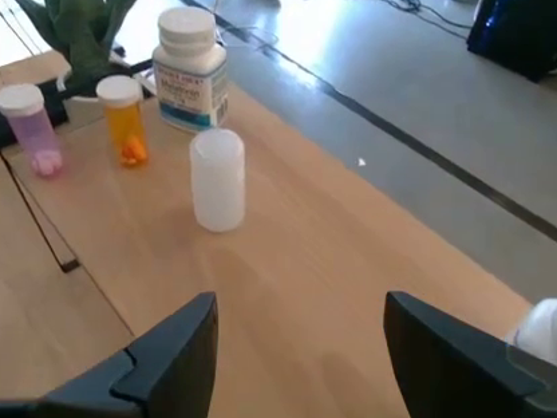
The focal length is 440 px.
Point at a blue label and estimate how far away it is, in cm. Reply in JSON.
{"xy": [188, 70], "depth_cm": 30.5}
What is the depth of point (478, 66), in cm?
235.8
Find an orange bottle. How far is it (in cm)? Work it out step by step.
Location: (121, 118)
Edge pixels: (114, 75), (141, 164)
Apparent size = √((141 − 114)² + (164 − 75)²) = 93 px
Physical size ≈ 6.7 cm
Distance from the camera = focal length × physical size ÷ apparent size = 440 × 6.7 ÷ 93 = 31.7 cm
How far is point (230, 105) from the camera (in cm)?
37.5
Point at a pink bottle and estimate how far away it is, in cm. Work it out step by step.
Location: (27, 125)
Edge pixels: (13, 84), (49, 174)
Apparent size = √((49 − 13)² + (174 − 84)²) = 97 px
Physical size ≈ 6.2 cm
Distance from the camera = focal length × physical size ÷ apparent size = 440 × 6.2 ÷ 97 = 28.1 cm
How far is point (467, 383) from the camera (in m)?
0.071
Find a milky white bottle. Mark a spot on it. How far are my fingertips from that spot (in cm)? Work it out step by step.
Where the fingertips would meet: pixel (309, 307), depth ≈ 10.9 cm
Milky white bottle: pixel (218, 182), depth ≈ 25.6 cm
Forward = object depth − fingertip depth = 25.6 − 10.9 = 14.7 cm
Right of the fingertips ≈ -3.9 cm
Down from the fingertips ≈ -4.8 cm
Total distance = √(forward² + right² + down²) = √(14.7² + (-3.9)² + (-4.8)²) = 15.9 cm
